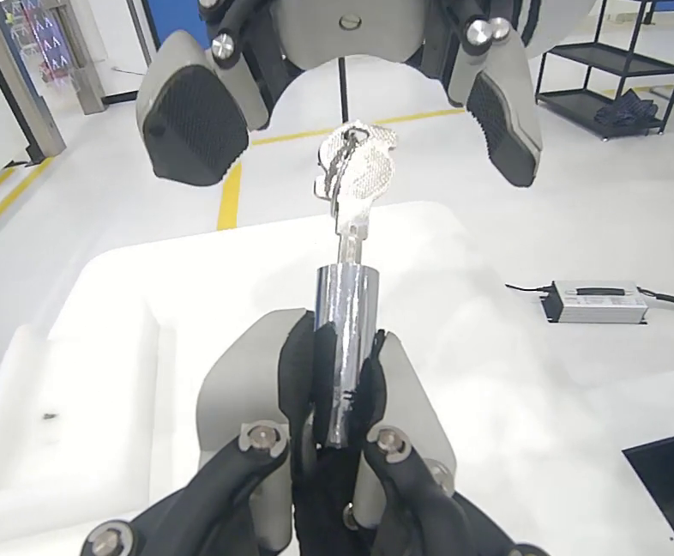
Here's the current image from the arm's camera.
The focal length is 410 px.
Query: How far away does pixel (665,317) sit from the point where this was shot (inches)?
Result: Measured from the camera, pixel (665,317) is 51.8 in away.
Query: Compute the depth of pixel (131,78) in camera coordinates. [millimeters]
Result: Looking through the camera, pixel (131,78) is about 4504 mm away.
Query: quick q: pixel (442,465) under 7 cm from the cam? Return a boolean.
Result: false
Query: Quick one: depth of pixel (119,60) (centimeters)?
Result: Pixel (119,60) is at a depth of 437.6 cm.
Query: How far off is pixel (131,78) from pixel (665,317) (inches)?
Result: Measured point to point, pixel (665,317) and pixel (131,78) are 199.5 in apart.
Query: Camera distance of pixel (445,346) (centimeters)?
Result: The range from the camera to pixel (445,346) is 44.5 cm.
